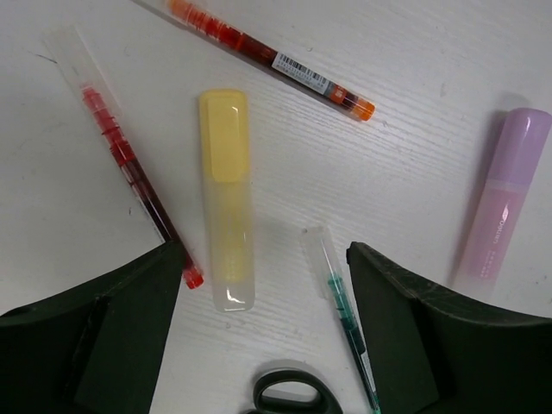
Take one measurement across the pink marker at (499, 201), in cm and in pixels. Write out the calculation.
Physical span ≈ 2.2 cm
Opposite edges: (482, 195), (520, 209)
Apparent span = √((520 - 482)² + (209 - 195)²) = 40 px
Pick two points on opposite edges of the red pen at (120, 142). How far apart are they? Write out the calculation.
Physical span ≈ 14.4 cm
Opposite edges: (58, 30), (199, 285)
Apparent span = √((199 - 58)² + (285 - 30)²) = 291 px
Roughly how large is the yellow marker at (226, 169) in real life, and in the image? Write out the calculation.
Physical span ≈ 11.8 cm
Opposite edges: (222, 90), (234, 310)
Apparent span = √((234 - 222)² + (310 - 90)²) = 220 px
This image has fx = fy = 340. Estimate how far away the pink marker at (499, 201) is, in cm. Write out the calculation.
Depth = focal length · physical span / apparent span = 340 · 2.2 / 40 = 18.7 cm
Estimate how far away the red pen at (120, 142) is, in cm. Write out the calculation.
Depth = focal length · physical span / apparent span = 340 · 14.4 / 291 = 16.8 cm
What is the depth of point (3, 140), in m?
0.164
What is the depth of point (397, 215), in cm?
19.8
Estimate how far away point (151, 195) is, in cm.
17.6
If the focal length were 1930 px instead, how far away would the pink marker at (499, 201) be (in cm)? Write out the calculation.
Depth = focal length · physical span / apparent span = 1930 · 2.2 / 40 = 106.2 cm
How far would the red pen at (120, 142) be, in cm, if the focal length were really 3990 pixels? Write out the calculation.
Depth = focal length · physical span / apparent span = 3990 · 14.4 / 291 = 197.4 cm
